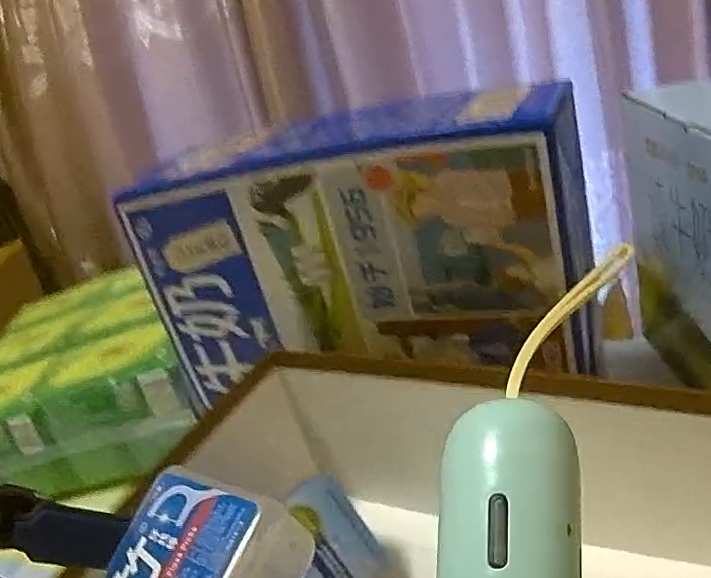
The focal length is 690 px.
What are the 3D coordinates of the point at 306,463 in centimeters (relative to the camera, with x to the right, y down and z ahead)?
(-3.4, 11.3, 44.8)

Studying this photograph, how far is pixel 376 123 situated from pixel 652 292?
0.248 metres

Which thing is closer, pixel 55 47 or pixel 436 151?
pixel 436 151

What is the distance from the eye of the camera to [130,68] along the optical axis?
1.540 m

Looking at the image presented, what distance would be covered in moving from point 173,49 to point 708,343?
4.551 ft

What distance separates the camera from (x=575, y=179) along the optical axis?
35.0cm

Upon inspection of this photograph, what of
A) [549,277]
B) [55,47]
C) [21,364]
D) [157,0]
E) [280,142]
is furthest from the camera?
[55,47]

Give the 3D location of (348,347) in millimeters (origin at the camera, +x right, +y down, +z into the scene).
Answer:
(-4, 36, 432)

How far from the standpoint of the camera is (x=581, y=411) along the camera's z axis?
315mm

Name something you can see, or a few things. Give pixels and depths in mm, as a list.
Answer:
- mint handheld fan [510,538]: 124 mm

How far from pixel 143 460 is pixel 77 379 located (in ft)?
0.277

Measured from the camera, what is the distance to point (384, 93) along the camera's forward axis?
1.390m

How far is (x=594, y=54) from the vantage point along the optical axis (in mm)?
1160

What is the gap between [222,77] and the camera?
4.873 ft

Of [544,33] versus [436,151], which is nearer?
[436,151]

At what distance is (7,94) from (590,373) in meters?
1.829

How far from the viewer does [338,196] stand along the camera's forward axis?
0.381m

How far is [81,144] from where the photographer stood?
5.510 feet
